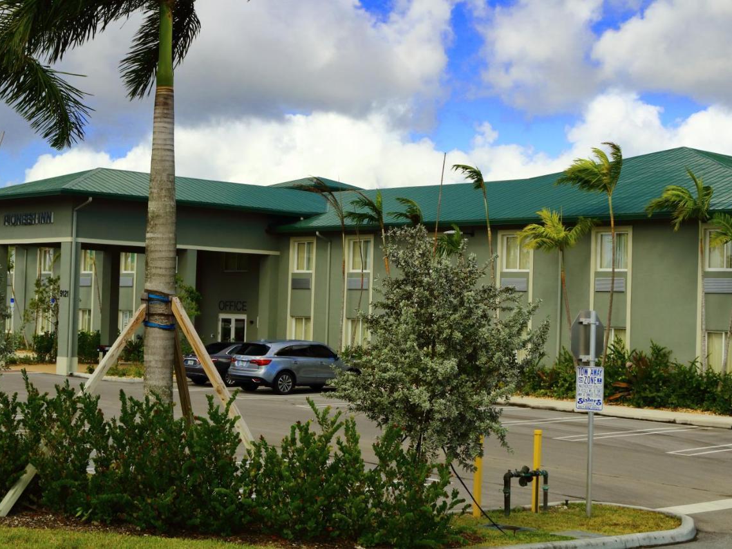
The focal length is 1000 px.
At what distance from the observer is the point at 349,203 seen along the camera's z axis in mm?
41281

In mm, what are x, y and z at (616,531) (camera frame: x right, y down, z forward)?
(2753, 2824, 11042)

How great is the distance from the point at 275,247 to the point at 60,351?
9822 millimetres

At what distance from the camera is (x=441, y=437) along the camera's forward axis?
1003cm

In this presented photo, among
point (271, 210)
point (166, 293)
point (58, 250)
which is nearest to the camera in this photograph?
point (166, 293)

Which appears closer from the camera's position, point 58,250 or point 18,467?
point 18,467

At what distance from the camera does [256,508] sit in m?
9.17

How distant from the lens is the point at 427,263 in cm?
1035

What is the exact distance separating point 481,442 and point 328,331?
28.5 m

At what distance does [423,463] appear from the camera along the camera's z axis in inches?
369

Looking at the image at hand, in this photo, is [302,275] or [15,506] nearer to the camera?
[15,506]

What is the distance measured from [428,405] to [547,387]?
2170 centimetres

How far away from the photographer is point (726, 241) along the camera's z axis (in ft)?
87.5

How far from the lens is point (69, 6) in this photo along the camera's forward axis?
11.7 metres

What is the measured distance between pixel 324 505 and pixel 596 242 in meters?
23.4

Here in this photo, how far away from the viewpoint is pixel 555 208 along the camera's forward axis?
32.5m

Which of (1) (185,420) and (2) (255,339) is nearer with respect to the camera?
(1) (185,420)

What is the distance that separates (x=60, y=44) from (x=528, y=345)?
22.6ft

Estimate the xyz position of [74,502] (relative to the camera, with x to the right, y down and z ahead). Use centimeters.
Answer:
(-278, 217, 955)

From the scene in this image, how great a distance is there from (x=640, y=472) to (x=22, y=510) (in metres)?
10.4

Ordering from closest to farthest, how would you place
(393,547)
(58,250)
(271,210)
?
(393,547) → (271,210) → (58,250)

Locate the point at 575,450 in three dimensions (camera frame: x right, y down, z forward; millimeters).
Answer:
(4001, 3351, 19145)

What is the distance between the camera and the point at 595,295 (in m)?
30.9
